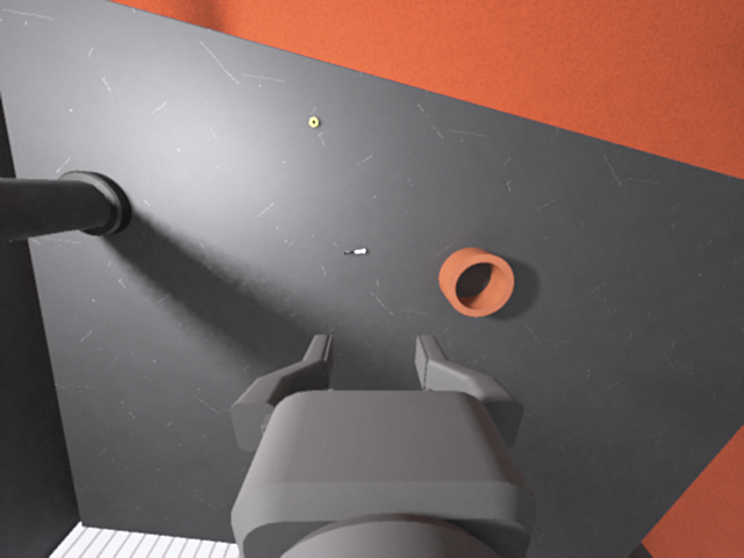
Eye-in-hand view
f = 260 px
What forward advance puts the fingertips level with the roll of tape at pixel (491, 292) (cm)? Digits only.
25.4
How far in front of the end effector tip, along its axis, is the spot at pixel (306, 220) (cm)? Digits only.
27.5
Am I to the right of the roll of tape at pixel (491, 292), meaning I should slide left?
No.
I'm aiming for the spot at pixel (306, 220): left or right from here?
left
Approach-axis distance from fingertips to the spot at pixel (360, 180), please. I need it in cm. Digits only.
27.5
